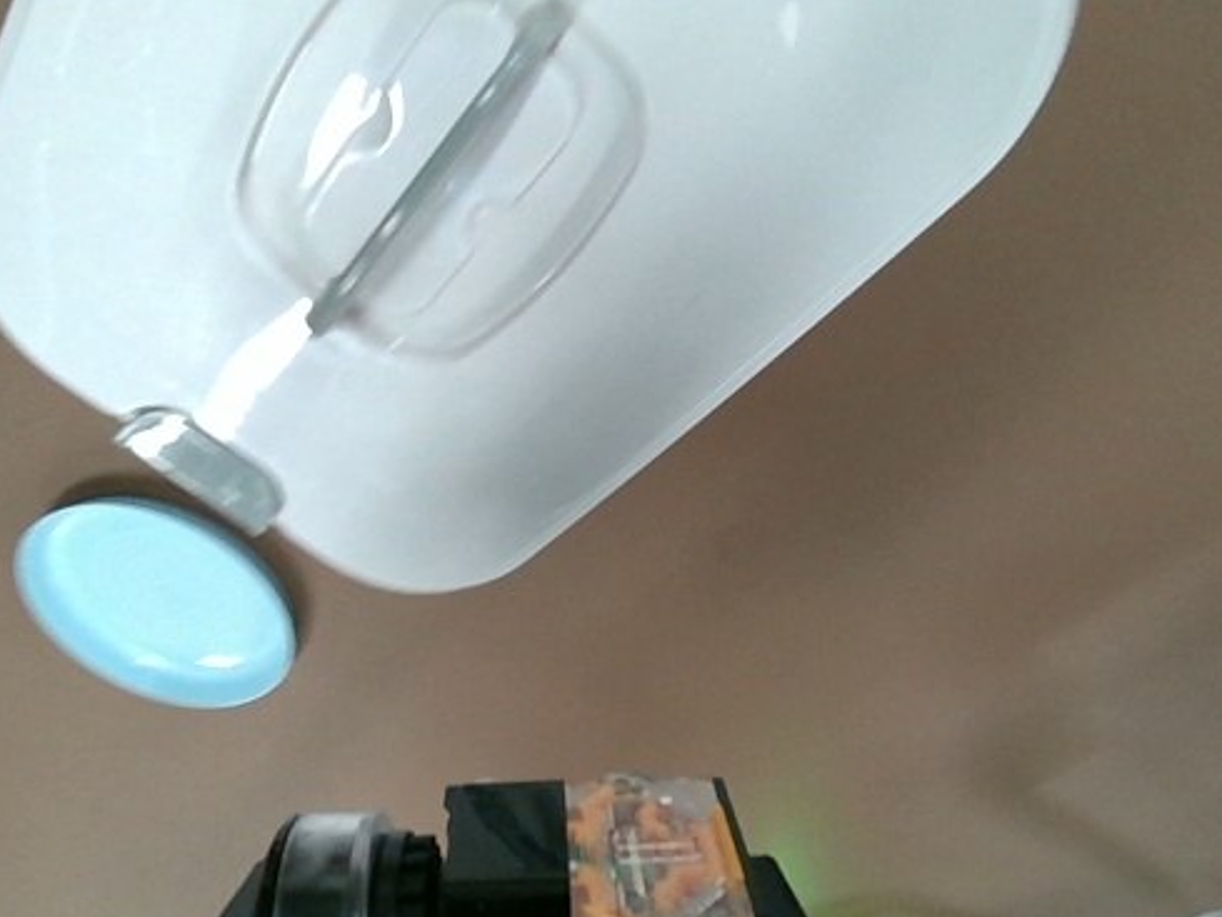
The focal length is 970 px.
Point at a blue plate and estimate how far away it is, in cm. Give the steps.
Pixel: (161, 600)
Edge pixels: (21, 546), (293, 655)
Size in pixels = sqrt((293 - 21)**2 + (655 - 546)**2) = 293 px
Physical size ~ 19.3 cm
Distance from the camera = focal length * physical size / size in pixels = 970 * 19.3 / 293 = 63.9 cm
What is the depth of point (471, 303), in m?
0.32
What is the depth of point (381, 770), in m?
0.77
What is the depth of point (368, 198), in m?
0.30
